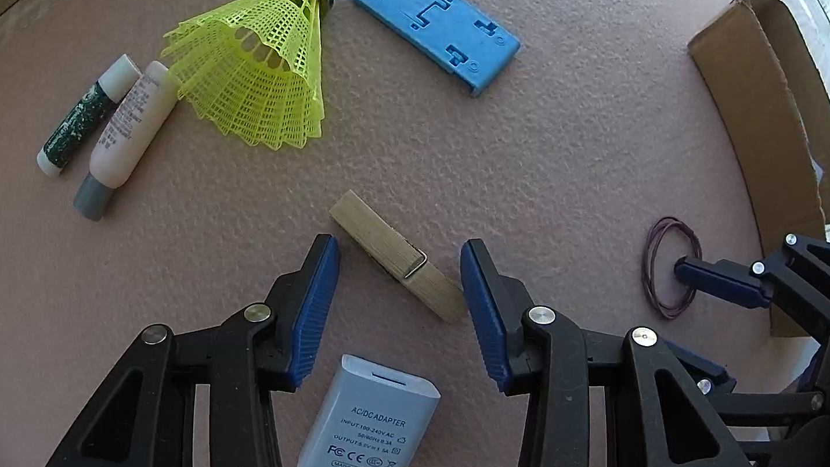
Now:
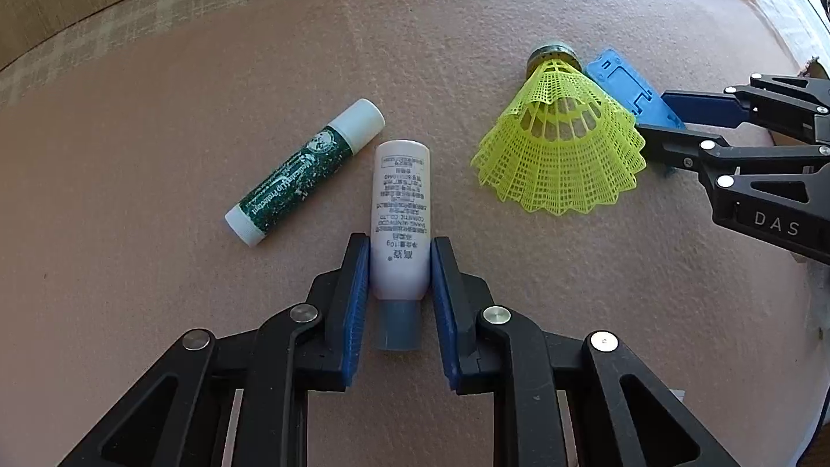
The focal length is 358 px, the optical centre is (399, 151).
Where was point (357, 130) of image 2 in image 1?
[114, 81]
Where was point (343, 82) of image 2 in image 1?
[131, 39]
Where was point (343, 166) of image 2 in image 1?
[113, 111]
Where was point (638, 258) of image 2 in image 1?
[395, 208]
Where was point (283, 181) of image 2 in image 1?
[64, 126]
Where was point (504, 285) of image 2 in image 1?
[213, 218]
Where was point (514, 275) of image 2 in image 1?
[224, 209]
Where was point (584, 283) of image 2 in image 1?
[305, 228]
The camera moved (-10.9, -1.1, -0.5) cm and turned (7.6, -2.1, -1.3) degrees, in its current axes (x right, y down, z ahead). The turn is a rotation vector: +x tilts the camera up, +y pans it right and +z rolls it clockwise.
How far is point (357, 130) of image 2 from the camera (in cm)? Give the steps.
Match in image 1: (114, 81)
Lens distortion: too large to triangulate
Depth ≈ 13.2 cm
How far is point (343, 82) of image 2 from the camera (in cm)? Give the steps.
Match in image 1: (131, 39)
Lens distortion: too large to triangulate
Depth ≈ 15.8 cm
